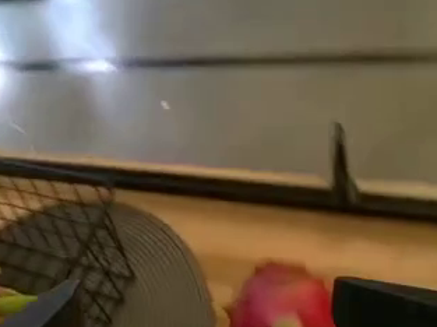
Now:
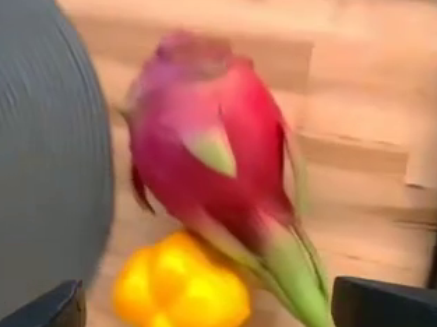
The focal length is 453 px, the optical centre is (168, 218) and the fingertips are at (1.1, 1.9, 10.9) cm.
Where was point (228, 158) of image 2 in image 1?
out of view
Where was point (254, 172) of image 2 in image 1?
out of view
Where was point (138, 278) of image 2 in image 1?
out of view
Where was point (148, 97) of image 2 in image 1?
[245, 298]
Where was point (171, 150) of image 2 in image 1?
out of view
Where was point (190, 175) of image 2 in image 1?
out of view
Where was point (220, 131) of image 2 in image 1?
[295, 316]
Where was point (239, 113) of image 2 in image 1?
[309, 308]
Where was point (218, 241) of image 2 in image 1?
out of view
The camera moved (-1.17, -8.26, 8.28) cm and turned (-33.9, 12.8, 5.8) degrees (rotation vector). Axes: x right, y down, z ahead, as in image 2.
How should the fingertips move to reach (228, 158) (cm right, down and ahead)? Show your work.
In image 1: out of view, so can't triangulate
Depth: about 22.6 cm
Right of the camera = (x - centre x) * depth / focal length = (228 - 168) * 22.6 / 453 = 3.0 cm
Down from the camera = (y - centre y) * depth / focal length = (158 - 218) * 22.6 / 453 = -3.0 cm
From the fingertips = (right, down, depth) - fingertips = (3.0, -3.0, 22.6) - (1.1, 1.9, 10.9) = (1.9, -4.9, 11.7) cm
Would the fingertips close on that exact spot? no
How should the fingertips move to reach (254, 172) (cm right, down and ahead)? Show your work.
In image 1: out of view, so can't triangulate
Depth: about 23.2 cm
Right of the camera = (x - centre x) * depth / focal length = (254 - 168) * 23.2 / 453 = 4.4 cm
Down from the camera = (y - centre y) * depth / focal length = (172 - 218) * 23.2 / 453 = -2.4 cm
From the fingertips = (right, down, depth) - fingertips = (4.4, -2.4, 23.2) - (1.1, 1.9, 10.9) = (3.3, -4.3, 12.3) cm
Would the fingertips close on that exact spot? no
